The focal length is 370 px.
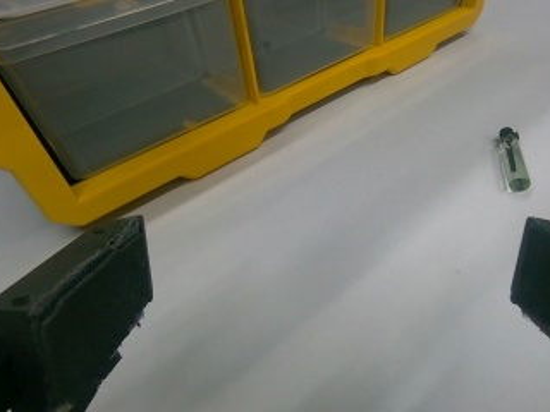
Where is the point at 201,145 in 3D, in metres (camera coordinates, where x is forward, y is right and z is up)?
(0.223, -0.043, 0.036)

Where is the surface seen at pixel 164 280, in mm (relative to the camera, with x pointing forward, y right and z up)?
(180, -53, -36)

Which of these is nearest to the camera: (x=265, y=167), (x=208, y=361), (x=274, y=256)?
(x=208, y=361)

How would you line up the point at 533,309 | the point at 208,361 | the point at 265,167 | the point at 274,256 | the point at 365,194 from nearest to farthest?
the point at 533,309, the point at 208,361, the point at 274,256, the point at 365,194, the point at 265,167

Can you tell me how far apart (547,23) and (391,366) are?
15.56 inches

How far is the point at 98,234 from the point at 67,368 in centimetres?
2.9

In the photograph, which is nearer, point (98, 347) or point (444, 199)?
point (98, 347)

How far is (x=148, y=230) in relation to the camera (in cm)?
20.8

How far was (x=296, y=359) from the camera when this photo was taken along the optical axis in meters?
0.142

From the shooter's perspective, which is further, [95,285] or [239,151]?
[239,151]

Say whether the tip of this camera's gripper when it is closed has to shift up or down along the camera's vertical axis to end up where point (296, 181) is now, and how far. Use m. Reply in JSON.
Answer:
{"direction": "up", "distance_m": 0.021}

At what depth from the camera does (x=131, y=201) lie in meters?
0.228

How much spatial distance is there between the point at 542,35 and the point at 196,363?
1.317 ft

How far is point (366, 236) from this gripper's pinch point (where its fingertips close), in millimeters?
77

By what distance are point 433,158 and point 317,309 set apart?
0.124 meters

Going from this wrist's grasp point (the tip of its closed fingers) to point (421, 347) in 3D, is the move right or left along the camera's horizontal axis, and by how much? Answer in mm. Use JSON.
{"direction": "right", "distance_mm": 39}

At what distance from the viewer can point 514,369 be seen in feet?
0.418

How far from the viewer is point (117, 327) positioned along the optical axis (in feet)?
0.256

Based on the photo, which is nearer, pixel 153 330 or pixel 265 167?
pixel 153 330

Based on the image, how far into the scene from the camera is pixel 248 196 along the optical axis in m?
0.218

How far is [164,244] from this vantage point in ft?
0.650

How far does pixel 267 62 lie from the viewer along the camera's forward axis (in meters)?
0.236

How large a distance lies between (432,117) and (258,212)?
0.143 meters

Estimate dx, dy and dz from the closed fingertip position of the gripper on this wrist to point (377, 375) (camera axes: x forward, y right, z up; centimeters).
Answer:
(2.2, 2.0, -5.5)

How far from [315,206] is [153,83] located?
108mm

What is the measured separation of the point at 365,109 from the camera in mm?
274

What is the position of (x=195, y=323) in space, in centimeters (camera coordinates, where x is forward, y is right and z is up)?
(16.1, -3.4, -5.0)
